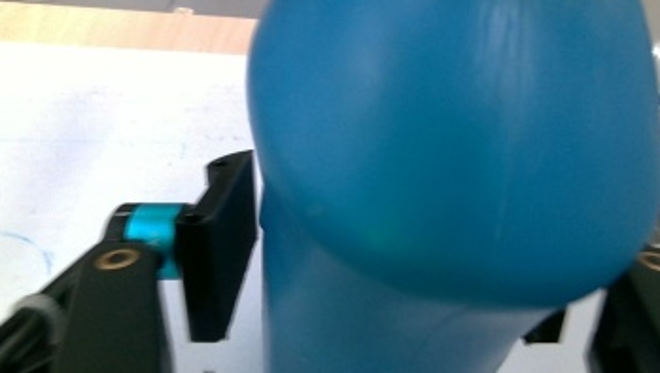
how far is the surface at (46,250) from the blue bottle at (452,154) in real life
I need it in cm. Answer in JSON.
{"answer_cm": 22.3}
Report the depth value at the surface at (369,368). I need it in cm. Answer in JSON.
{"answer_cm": 7.8}
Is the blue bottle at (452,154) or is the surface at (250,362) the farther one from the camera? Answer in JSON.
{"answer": "surface at (250,362)"}
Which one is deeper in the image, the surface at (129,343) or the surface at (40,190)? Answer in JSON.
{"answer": "surface at (40,190)"}
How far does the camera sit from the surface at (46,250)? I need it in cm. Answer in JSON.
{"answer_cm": 20.4}
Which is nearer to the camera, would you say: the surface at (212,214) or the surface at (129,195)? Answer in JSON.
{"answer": "surface at (212,214)"}
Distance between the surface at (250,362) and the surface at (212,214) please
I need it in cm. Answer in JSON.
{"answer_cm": 12.7}
